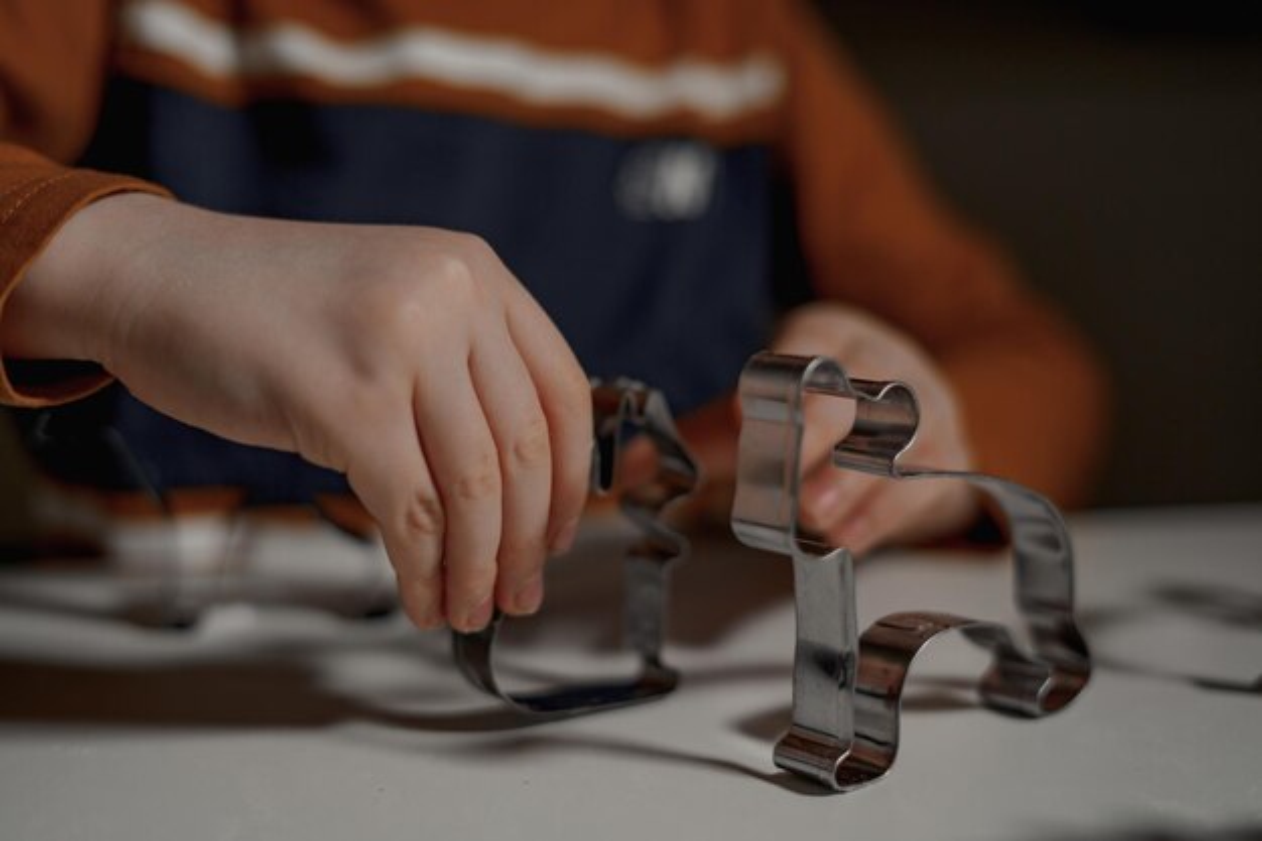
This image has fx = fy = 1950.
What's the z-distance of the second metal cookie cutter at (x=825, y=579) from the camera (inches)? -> 12.7 inches
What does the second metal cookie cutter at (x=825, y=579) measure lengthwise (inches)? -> 2.8 inches
